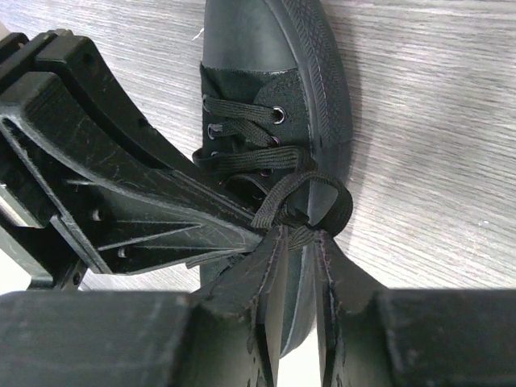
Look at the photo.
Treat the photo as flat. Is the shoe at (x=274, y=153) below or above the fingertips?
The shoe at (x=274, y=153) appears above the fingertips in the photo.

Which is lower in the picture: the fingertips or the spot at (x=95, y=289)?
In the picture, the spot at (x=95, y=289) appears lower than the fingertips.

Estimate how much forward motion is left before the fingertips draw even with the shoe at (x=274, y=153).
0.051 m or so.

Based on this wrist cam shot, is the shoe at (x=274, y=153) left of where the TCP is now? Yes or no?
Yes

